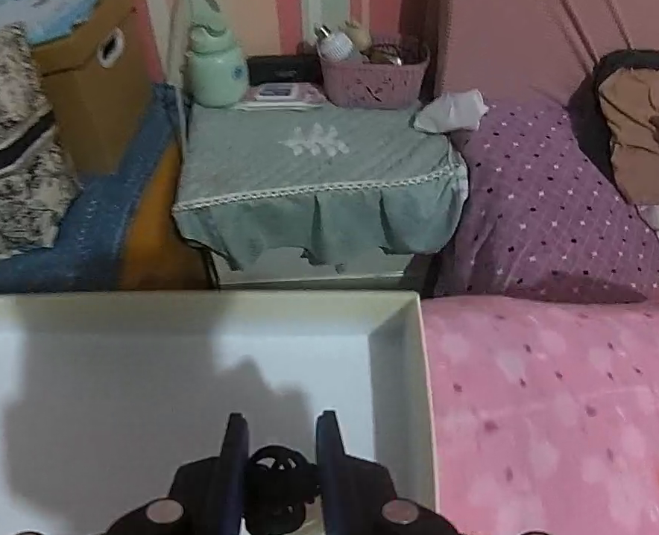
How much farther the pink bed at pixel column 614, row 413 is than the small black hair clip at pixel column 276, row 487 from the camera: 3.0 inches.
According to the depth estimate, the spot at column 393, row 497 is 3.3 inches from the camera.
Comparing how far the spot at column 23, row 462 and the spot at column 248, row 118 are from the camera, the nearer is the spot at column 23, row 462.
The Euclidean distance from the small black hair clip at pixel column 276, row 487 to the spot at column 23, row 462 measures 5.7 inches.
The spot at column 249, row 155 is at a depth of 28.9 inches.
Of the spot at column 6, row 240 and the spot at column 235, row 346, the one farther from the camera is the spot at column 6, row 240.
